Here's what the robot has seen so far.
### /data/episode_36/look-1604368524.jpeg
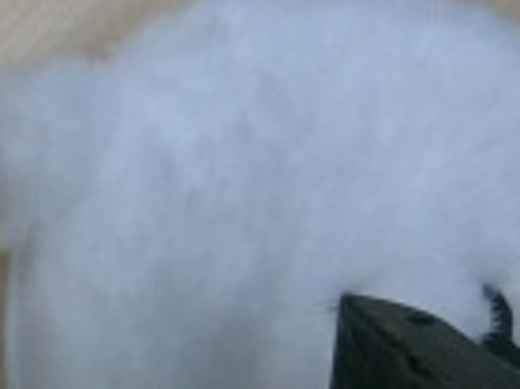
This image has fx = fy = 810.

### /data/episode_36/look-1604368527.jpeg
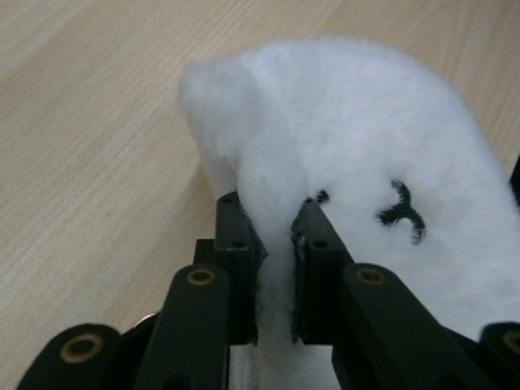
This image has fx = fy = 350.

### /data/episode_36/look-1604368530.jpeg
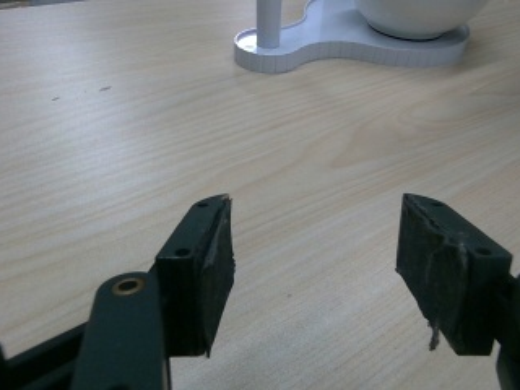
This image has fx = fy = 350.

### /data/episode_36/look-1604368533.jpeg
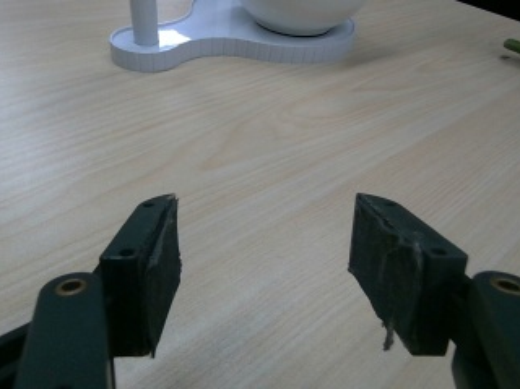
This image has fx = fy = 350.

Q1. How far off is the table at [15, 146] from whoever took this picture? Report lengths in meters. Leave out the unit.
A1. 0.192

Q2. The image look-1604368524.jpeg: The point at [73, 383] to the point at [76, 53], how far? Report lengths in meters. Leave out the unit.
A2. 0.069

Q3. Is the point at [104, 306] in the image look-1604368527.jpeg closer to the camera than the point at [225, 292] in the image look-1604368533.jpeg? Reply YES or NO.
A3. YES.

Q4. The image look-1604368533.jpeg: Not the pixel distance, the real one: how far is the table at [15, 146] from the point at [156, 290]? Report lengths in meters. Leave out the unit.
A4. 0.173

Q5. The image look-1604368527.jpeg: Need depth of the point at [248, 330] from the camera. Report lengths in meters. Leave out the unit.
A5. 0.080

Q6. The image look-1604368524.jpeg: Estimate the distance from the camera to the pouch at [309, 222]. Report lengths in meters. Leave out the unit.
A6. 0.131

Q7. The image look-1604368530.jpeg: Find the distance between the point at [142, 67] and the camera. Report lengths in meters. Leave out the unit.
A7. 0.292

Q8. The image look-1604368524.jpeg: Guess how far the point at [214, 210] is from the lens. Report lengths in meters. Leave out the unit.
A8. 0.123

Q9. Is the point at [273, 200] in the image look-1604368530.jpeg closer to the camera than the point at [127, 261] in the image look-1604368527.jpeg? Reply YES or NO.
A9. NO.

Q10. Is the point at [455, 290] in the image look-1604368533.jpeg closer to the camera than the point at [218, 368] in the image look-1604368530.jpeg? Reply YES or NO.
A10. YES.

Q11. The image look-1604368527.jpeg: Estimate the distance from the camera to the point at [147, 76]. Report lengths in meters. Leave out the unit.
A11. 0.134

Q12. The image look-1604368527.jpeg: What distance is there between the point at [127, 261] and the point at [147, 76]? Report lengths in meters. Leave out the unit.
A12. 0.071

